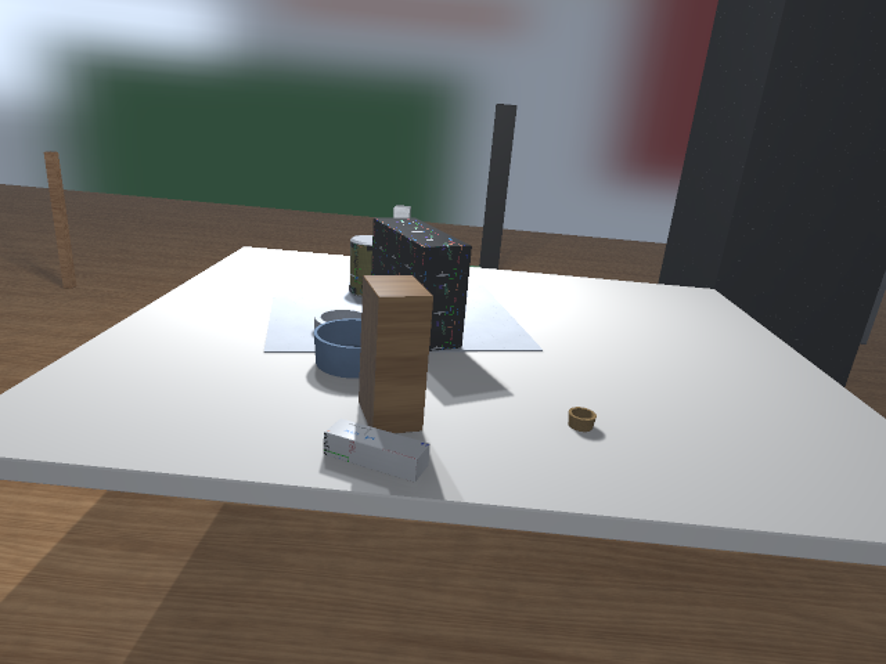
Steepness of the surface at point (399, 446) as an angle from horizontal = 1 deg
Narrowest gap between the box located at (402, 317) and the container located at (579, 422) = 18.6 cm
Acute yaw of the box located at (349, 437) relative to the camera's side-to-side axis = 22 deg
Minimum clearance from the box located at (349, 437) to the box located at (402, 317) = 2.6 cm
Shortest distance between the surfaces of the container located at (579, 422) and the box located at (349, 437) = 20.6 cm
